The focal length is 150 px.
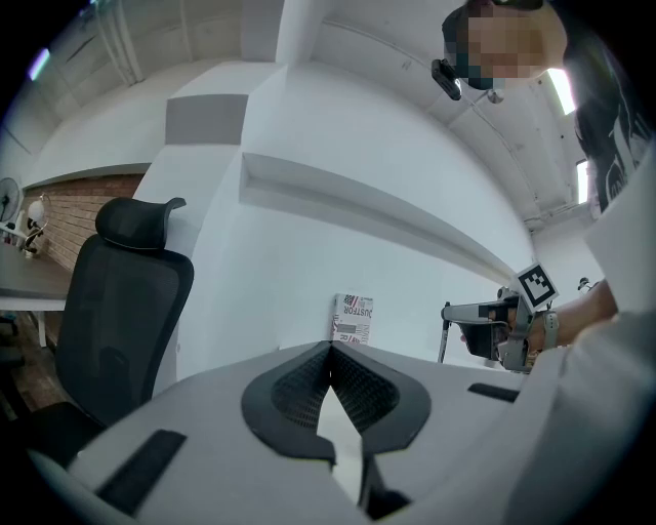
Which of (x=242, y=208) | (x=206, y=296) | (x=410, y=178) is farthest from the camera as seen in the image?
(x=410, y=178)

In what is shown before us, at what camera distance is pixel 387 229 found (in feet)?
2.703

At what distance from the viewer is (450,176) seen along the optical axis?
905 mm

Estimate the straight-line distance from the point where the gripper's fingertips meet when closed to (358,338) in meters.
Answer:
0.604

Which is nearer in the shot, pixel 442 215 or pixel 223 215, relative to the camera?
pixel 223 215

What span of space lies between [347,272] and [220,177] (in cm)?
63.6

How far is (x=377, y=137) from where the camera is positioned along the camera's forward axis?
73.5 cm

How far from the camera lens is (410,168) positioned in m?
0.753

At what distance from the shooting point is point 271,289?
1.964 ft

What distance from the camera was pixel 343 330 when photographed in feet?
2.036

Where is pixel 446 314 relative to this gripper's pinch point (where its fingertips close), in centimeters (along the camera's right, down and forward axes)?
(18.6, 3.2, 10.3)

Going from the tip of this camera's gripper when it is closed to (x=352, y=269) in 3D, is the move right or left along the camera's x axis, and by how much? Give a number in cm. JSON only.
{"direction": "right", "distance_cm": 10.1}

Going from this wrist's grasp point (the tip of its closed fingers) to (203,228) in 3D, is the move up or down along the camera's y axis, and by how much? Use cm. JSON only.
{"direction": "up", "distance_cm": 16.1}

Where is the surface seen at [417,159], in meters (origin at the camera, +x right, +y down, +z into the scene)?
(0.569, -0.660, 0.802)

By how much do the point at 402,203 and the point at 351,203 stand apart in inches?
10.38

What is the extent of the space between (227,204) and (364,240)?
637mm

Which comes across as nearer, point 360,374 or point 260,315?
point 360,374

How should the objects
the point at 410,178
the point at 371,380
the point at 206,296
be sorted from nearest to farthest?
the point at 371,380, the point at 206,296, the point at 410,178

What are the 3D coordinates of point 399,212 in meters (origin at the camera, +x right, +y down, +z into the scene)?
(0.392, -0.277, 0.795)

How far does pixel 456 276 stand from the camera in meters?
0.948

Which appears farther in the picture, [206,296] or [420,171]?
[420,171]

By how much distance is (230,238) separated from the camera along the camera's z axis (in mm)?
587

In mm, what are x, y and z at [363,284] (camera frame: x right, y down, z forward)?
(164, 105, 716)

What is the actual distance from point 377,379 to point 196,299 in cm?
57.8

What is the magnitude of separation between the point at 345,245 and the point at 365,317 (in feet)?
1.126

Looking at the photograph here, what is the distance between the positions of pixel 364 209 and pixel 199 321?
89.5 cm

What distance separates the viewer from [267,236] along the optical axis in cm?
63.4
